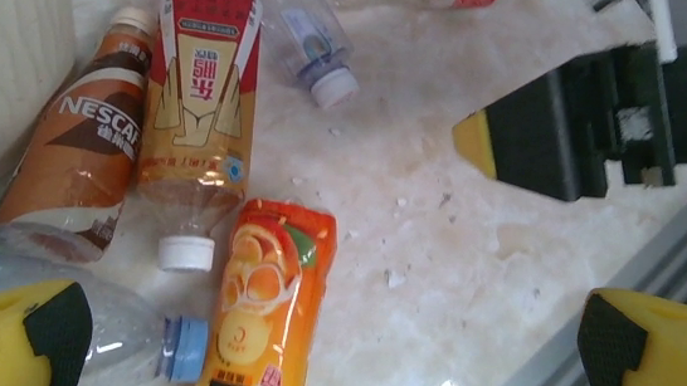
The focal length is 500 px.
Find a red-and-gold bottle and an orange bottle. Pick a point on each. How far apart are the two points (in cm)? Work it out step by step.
Red-and-gold bottle: pixel (200, 112), depth ~ 28.0 cm
Orange bottle: pixel (266, 307), depth ~ 25.6 cm
Offset across the image ~ 10.9 cm
Depth offset = 28.0 - 25.6 = 2.4 cm
Straight-line distance = sqrt(offset across the image**2 + depth offset**2) = sqrt(10.9**2 + 2.4**2) = 11.2 cm
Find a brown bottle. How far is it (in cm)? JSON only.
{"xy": [93, 156], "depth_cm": 25.9}
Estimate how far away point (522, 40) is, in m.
0.489
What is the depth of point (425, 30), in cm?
45.1
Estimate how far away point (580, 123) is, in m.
0.214
